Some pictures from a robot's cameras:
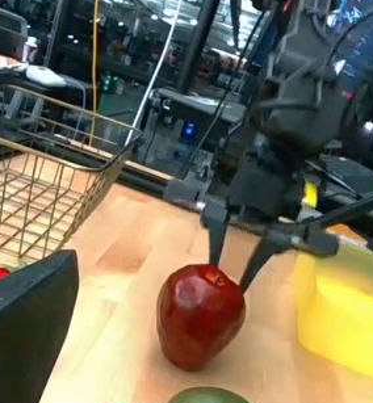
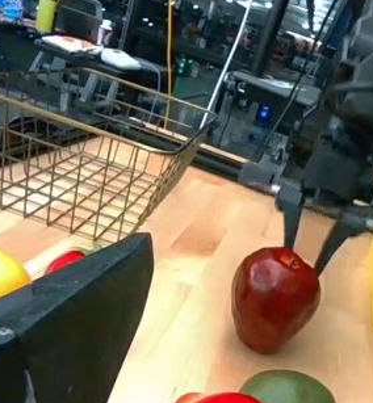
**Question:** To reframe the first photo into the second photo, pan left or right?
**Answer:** Left.

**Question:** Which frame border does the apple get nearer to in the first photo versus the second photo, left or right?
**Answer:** Left.

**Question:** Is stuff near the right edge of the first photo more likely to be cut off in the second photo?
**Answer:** Yes.

